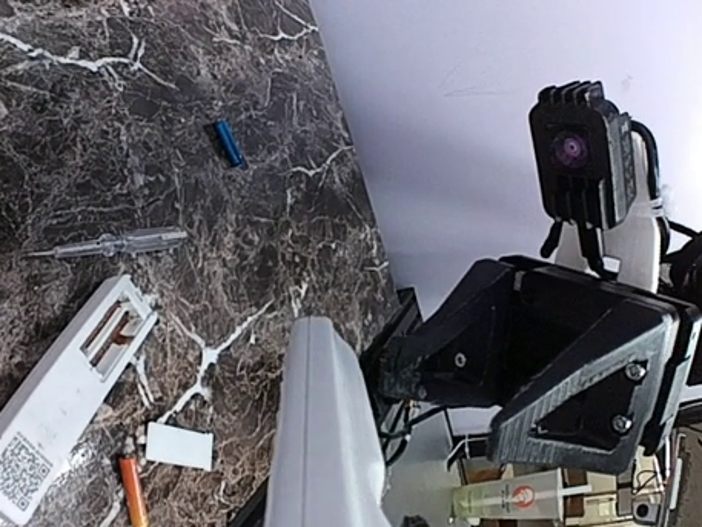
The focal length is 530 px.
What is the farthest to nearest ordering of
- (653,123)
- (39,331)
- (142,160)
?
(653,123), (142,160), (39,331)

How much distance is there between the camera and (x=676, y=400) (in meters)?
0.184

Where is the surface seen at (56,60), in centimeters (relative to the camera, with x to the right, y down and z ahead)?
(-18.1, -12.5, 27.3)

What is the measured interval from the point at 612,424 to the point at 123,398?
0.255 metres

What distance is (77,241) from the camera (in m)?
0.272

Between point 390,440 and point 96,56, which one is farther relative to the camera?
point 390,440

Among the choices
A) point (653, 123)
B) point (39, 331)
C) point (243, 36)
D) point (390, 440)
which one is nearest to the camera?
point (39, 331)

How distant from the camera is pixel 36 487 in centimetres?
19.5

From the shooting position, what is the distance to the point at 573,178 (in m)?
0.188

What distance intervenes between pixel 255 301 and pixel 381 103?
0.449 m

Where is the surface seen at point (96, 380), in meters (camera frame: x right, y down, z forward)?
(-0.131, 0.060, 0.245)

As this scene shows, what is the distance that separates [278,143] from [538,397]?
0.422 meters

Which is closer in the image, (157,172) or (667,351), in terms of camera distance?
(667,351)

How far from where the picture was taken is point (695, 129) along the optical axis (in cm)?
61.9

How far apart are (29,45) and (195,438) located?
0.890 feet

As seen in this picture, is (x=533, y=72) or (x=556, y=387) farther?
(x=533, y=72)

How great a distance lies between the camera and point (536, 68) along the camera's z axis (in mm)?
678

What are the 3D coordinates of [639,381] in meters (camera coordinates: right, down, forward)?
(0.104, 0.042, 0.168)

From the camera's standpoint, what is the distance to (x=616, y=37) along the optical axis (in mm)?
627

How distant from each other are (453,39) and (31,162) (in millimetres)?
621

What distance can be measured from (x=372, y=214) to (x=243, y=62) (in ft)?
0.999

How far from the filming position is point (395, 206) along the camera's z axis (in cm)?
79.4

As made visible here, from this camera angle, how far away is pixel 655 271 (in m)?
0.196
